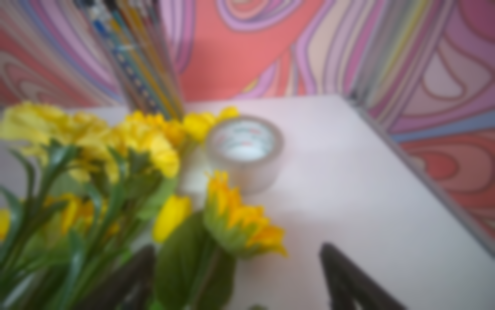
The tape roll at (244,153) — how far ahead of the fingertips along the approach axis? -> around 172 millimeters
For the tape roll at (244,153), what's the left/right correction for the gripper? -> right: 5 millimeters
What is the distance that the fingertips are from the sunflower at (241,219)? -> around 32 millimeters
